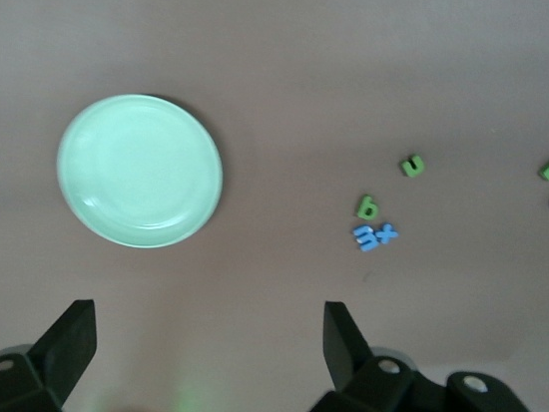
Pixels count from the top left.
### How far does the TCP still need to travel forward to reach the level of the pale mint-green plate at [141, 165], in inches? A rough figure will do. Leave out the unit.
13

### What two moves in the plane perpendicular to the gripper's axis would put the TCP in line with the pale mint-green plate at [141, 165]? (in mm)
left: 110, then up: 48

